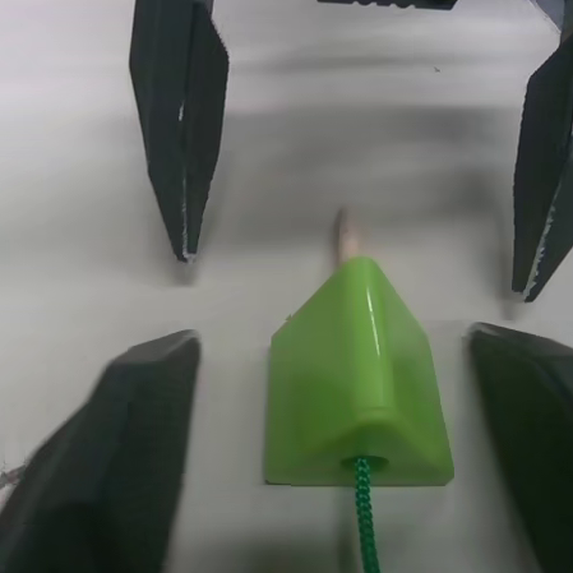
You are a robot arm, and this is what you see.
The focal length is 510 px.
Q: Compared to 2 inches, is the light green block wider?
A: No
Q: What's the depth of the light green block in this frame? (in inches)
A: Its depth is about 3.0 inches.
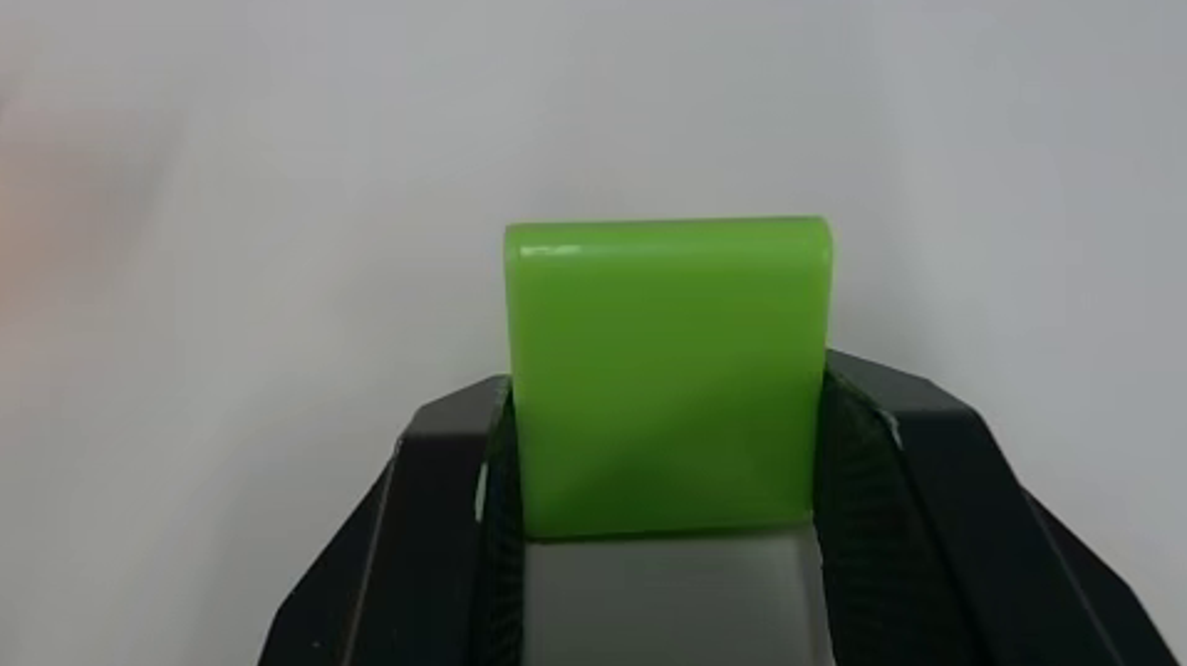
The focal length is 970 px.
Q: What's the depth of the light green block in this frame? (in inches)
A: Its depth is about 3.4 inches.
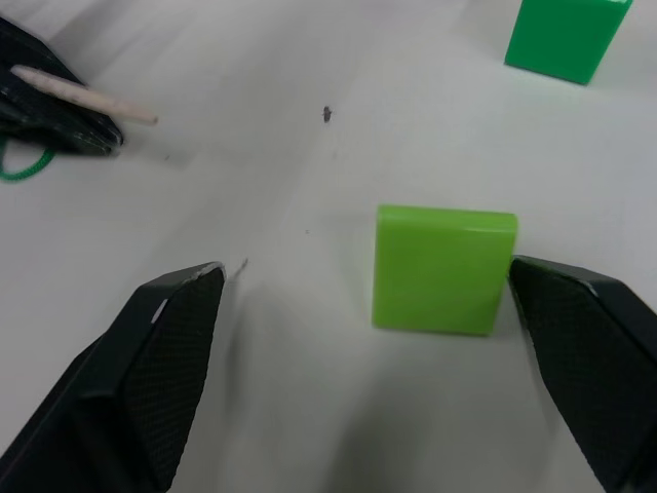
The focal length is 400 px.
Q: What's the depth of the light green block in this frame? (in inches)
A: Its depth is about 3.5 inches.
